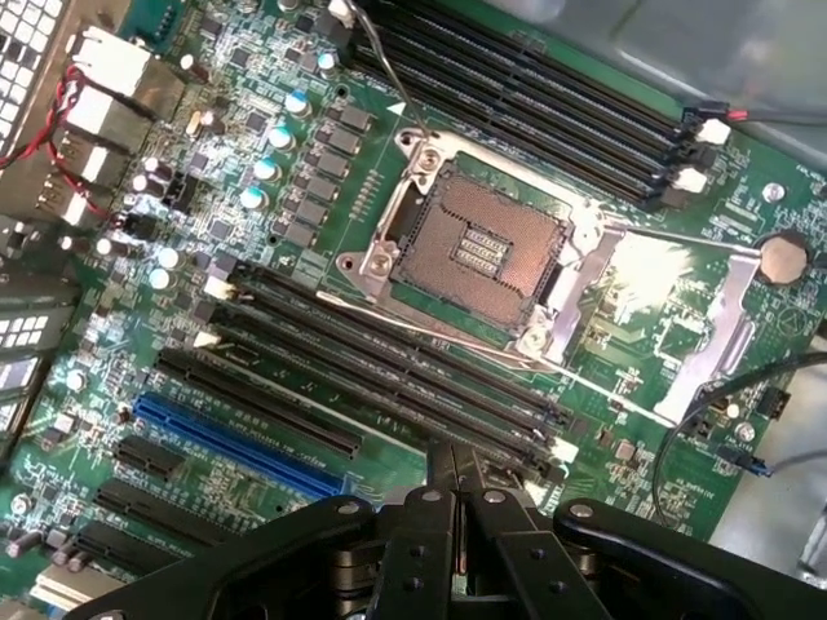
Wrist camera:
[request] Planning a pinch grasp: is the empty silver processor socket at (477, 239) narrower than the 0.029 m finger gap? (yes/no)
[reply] No
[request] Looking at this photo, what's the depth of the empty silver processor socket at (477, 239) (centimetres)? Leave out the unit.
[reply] 21.0
